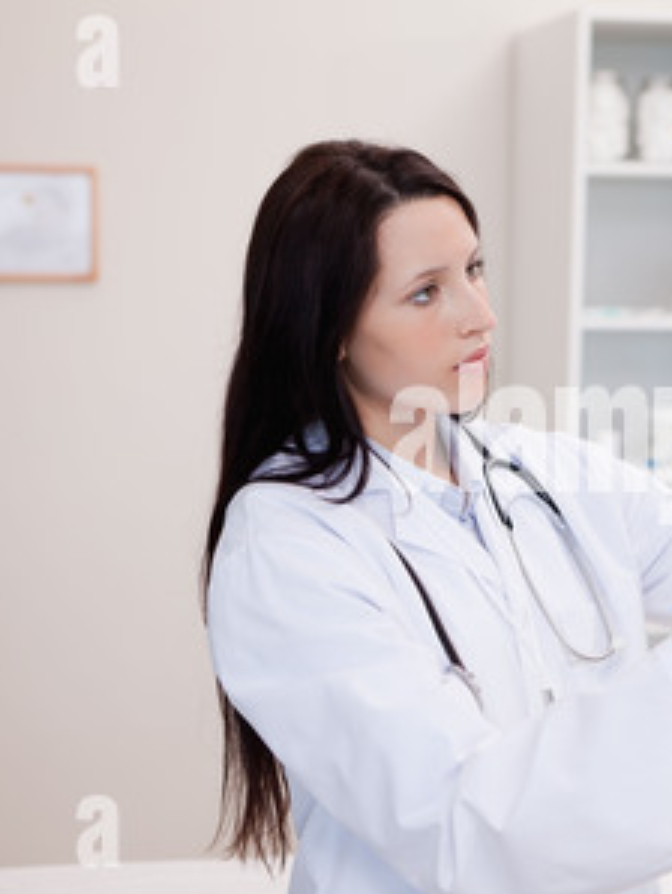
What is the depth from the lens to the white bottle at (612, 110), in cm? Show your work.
Opposite edges: (610, 69), (608, 162)
Actual size across the line of sight ≈ 18.0 cm
Size in the image = √((610 - 608)² + (162 - 69)²) = 93 px
Focal length ≈ 1720 px
Distance = focal length × actual size / size in the image = 1720 × 18.0 / 93 = 332.9 cm
